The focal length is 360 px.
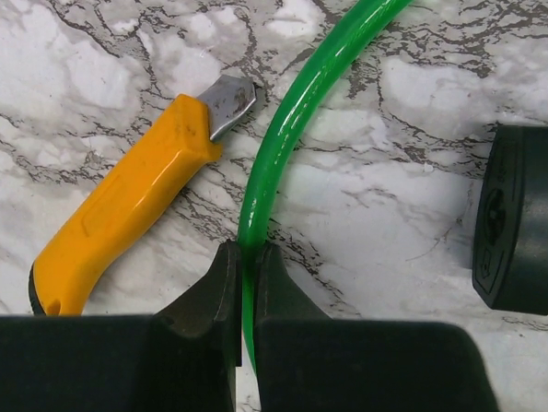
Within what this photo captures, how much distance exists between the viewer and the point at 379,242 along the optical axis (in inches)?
5.55

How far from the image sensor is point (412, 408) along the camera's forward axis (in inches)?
1.15

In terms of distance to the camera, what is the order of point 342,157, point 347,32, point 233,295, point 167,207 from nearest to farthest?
point 233,295, point 347,32, point 342,157, point 167,207

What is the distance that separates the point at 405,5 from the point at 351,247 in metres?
0.087

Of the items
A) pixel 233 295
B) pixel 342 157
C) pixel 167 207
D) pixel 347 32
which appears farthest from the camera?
pixel 167 207

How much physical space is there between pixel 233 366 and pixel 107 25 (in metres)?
0.141

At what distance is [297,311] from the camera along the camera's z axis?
79mm

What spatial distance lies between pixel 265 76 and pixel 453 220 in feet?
0.288

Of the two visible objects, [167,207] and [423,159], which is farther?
[167,207]

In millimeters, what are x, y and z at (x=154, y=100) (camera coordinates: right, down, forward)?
(-50, -44, 150)

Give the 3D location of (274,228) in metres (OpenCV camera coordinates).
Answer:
(0.000, 0.009, 0.150)

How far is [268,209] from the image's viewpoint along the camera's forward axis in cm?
13.8

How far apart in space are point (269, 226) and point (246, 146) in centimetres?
3.4

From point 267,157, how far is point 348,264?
0.180 feet

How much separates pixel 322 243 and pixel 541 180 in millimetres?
75

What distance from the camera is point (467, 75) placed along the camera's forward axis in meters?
0.120

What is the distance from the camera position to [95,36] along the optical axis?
5.91 inches

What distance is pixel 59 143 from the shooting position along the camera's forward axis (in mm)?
167

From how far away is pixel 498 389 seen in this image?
0.469ft

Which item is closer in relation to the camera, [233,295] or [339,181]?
[233,295]

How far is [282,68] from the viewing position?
0.134 m

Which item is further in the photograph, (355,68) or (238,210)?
(238,210)

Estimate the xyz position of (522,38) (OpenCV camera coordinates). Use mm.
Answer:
(79, -53, 114)
